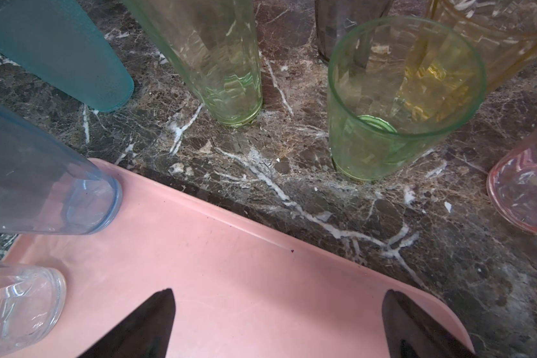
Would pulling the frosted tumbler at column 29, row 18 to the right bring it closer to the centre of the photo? yes
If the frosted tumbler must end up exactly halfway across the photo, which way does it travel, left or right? right
